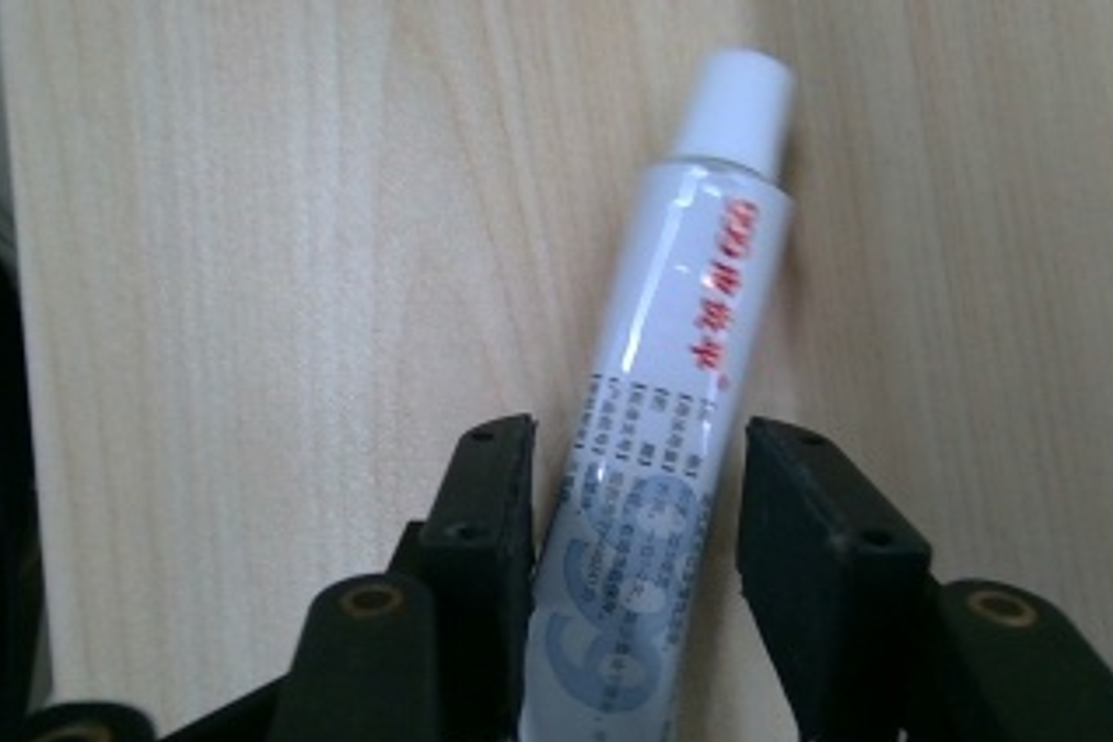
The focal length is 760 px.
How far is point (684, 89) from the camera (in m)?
0.120
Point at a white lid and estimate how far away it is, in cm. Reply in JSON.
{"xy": [736, 124], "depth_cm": 10.9}
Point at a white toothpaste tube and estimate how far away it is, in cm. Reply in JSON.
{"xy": [705, 243], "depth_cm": 9.9}
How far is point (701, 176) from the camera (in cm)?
10.2
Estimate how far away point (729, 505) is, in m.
0.106
